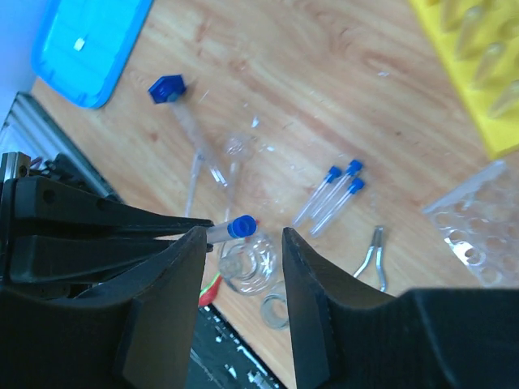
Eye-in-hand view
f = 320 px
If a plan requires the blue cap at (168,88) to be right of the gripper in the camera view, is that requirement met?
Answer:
no
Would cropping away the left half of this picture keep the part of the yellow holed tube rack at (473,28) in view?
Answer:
yes
